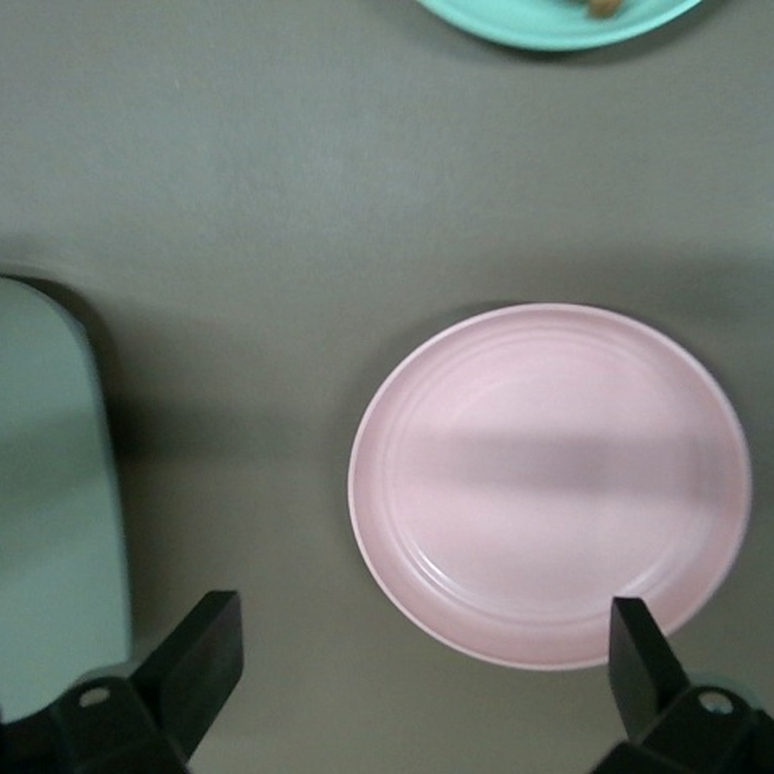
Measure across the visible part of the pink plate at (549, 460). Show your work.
Actual span ≈ 20.1 cm
Edge pixels: (368, 565), (727, 405)
Span in the image = sqrt((727 - 368)^2 + (565 - 405)^2) = 393 px
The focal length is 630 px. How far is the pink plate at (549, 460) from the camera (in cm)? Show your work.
Depth = focal length * actual span / span in the image = 630 * 20.1 / 393 = 32.2 cm
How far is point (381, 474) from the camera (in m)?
0.326
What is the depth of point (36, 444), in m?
0.275
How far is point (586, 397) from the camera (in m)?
0.319
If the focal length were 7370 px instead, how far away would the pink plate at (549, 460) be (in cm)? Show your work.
Depth = focal length * actual span / span in the image = 7370 * 20.1 / 393 = 376.9 cm
